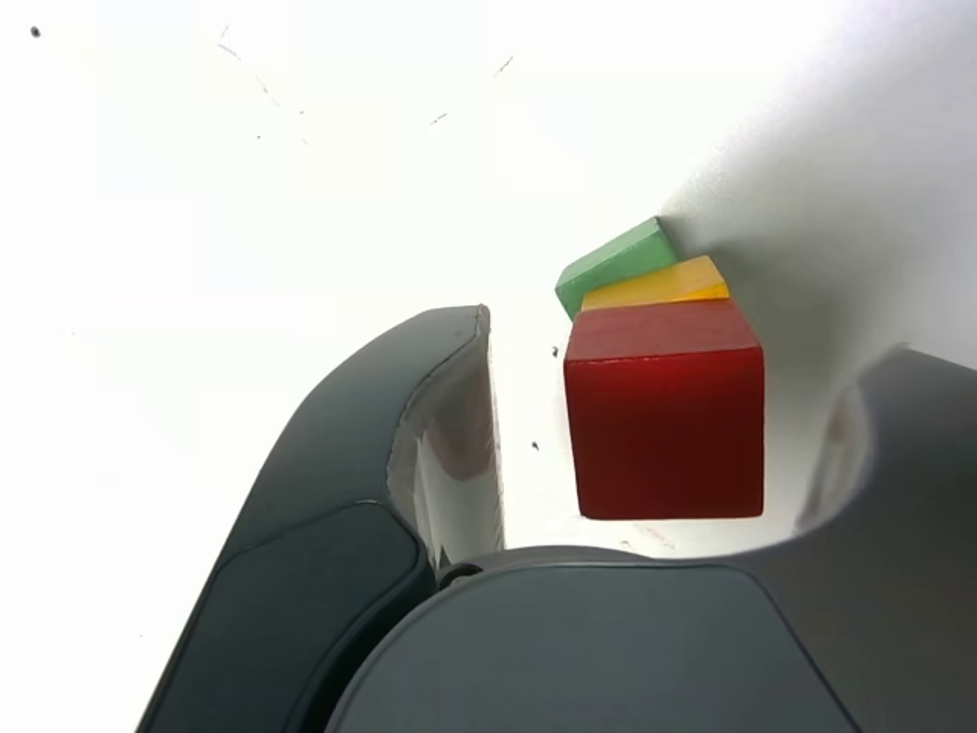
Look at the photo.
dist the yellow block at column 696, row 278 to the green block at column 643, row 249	2.8 centimetres
